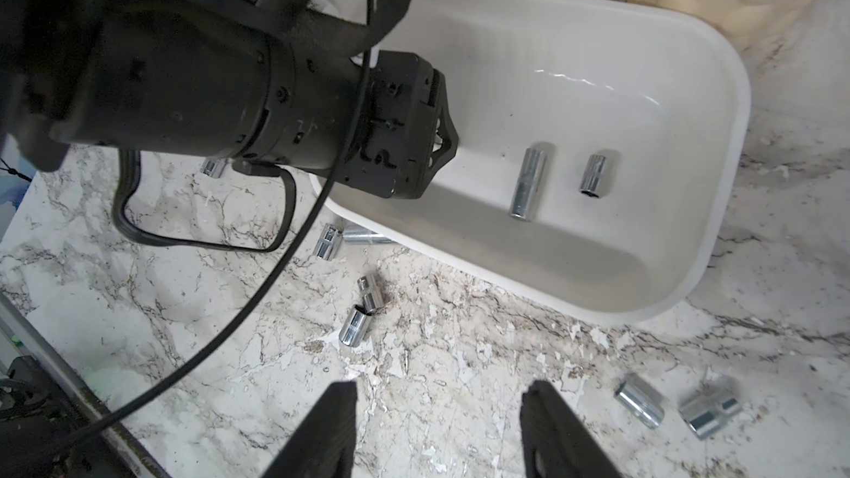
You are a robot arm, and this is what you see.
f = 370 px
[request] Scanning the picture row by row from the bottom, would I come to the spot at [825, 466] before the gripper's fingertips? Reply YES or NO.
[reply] YES
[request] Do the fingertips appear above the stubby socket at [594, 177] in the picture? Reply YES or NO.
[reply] NO
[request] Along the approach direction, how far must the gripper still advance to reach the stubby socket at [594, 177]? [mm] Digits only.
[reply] 163
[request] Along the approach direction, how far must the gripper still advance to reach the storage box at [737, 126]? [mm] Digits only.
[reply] 114
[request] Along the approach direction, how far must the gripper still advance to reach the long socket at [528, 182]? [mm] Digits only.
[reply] 171
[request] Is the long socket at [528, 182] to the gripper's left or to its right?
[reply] right
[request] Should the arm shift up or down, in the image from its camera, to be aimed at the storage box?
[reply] up
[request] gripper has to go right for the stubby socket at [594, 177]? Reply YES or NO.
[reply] YES
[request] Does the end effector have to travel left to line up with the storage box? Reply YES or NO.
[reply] NO
